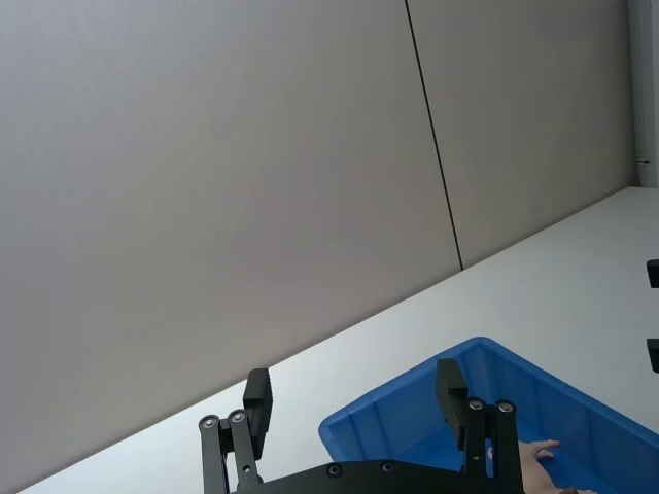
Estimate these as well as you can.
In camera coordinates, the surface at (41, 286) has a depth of 0.444 meters.
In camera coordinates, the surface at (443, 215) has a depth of 0.647 meters.
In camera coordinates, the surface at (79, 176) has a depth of 0.440 meters.
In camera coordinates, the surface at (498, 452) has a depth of 0.140 meters.
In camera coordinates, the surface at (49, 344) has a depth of 0.458 meters.
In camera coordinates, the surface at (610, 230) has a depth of 0.658 meters.
